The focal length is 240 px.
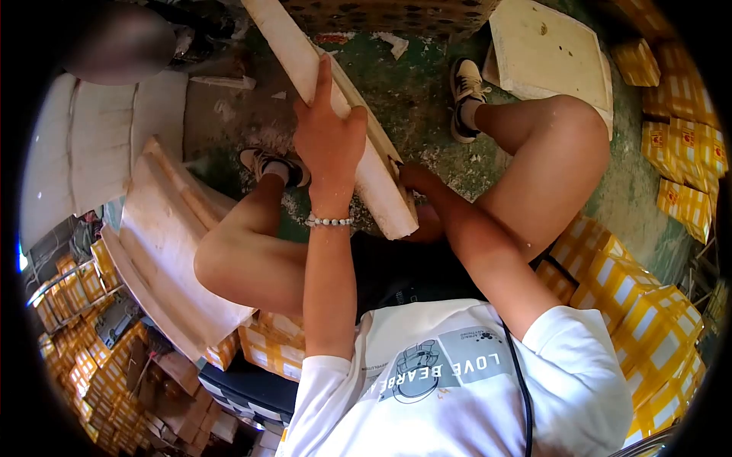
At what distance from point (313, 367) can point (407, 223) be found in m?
0.253

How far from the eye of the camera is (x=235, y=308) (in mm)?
563

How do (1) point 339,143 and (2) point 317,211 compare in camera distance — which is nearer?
(1) point 339,143

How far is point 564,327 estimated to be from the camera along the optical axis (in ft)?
0.589

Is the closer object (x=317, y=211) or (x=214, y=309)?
(x=317, y=211)

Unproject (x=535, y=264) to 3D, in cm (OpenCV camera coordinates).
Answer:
(66.7, 14.3, 82.1)

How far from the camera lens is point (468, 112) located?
0.535 metres

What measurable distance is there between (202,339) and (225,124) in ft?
2.714

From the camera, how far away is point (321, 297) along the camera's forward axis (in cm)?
31.0

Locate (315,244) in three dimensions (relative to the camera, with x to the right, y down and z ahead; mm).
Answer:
(-83, 18, 304)

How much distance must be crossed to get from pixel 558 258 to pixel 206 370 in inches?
79.07

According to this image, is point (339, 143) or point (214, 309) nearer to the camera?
point (339, 143)

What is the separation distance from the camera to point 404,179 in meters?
0.542

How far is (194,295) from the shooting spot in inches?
21.15

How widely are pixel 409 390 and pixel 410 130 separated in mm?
689

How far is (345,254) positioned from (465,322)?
0.194m

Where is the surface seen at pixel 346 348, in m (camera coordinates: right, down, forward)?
(-0.048, 0.180, 0.325)

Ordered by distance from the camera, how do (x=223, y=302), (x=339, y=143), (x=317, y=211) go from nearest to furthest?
(x=339, y=143), (x=317, y=211), (x=223, y=302)

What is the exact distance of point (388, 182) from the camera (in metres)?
0.318

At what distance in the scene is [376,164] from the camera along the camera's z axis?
309 millimetres

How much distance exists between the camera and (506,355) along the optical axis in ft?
0.706

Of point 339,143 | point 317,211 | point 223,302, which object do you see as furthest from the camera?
point 223,302

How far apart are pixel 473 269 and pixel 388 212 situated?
0.500ft
